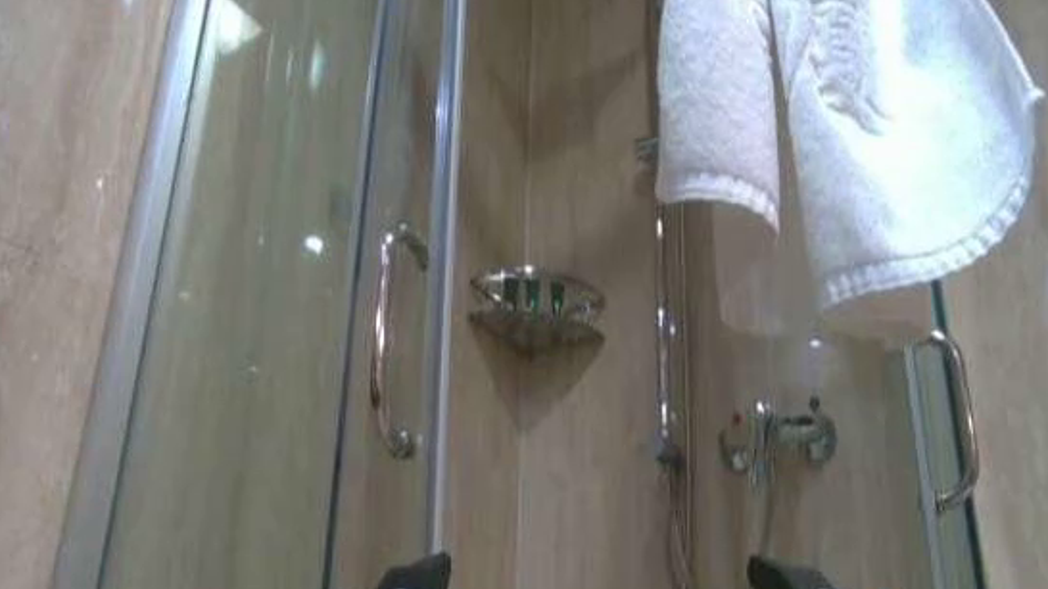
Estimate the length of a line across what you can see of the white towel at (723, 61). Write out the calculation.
Actual size ≈ 8.8 cm
Endpoints: (659, 61), (770, 61)
Size in pixels = 770 - 659 = 111 px
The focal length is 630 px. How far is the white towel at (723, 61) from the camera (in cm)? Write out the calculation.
Depth = focal length * actual size / size in pixels = 630 * 8.8 / 111 = 49.9 cm
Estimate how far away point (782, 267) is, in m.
0.467
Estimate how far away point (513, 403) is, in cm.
136.5
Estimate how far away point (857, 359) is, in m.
1.060
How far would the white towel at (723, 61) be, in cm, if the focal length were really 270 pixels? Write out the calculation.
Depth = focal length * actual size / size in pixels = 270 * 8.8 / 111 = 21.4 cm
